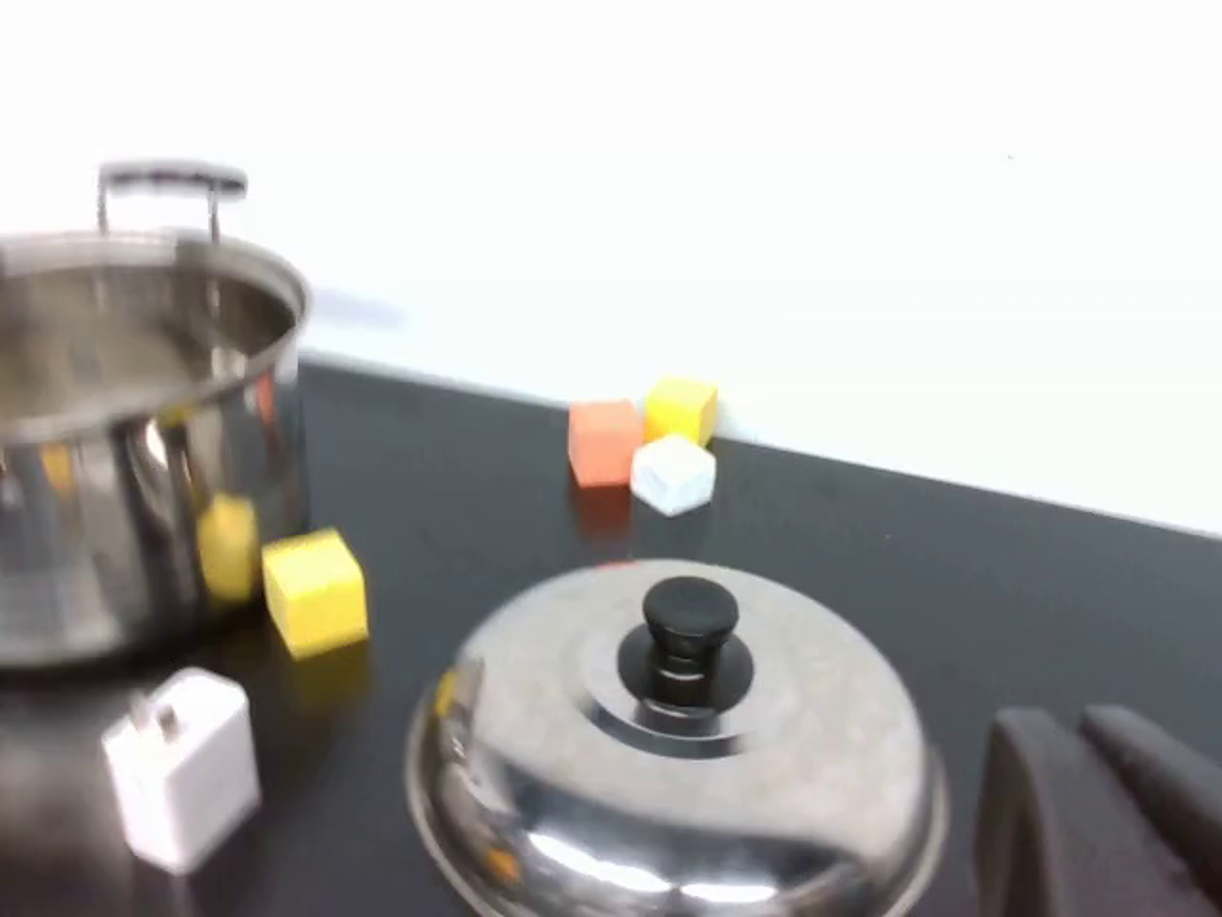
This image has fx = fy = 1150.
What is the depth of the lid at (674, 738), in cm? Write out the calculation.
Physical size ~ 20.7 cm
Edge pixels: (409, 738), (923, 738)
Apparent size = 923 - 409 = 514 px
Depth = focal length * physical size / apparent size = 1150 * 20.7 / 514 = 46.3 cm
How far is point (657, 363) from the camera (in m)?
0.73
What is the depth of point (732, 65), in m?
0.62
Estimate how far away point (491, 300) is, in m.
0.75
